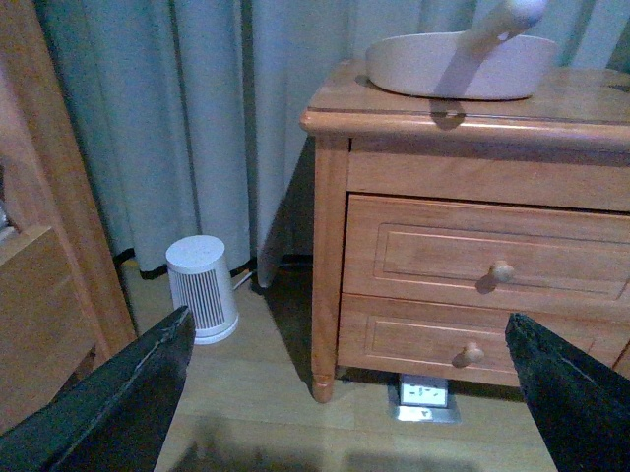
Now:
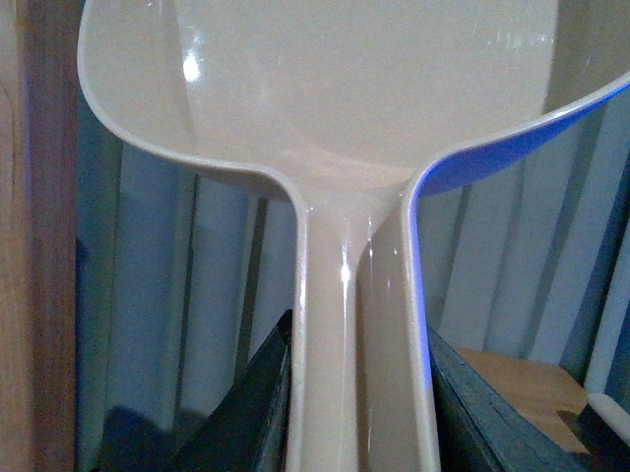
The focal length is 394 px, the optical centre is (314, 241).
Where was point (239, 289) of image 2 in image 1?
[237, 86]
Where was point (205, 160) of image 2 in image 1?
moved
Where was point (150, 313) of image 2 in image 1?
[147, 125]
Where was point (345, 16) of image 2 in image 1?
out of view
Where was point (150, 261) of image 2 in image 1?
[132, 63]
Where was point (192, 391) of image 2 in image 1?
[208, 202]
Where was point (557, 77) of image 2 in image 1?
out of view
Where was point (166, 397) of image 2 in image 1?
[186, 214]
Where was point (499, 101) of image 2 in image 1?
out of view
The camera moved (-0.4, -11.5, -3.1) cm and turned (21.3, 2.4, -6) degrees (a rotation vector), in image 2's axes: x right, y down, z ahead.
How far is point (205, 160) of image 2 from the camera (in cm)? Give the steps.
Same point in image 1: it moved, so can't triangulate
Estimated depth ≈ 10.0 cm
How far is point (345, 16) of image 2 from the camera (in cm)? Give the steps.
Same point in image 1: out of view, so can't triangulate
Estimated depth ≈ 18.7 cm
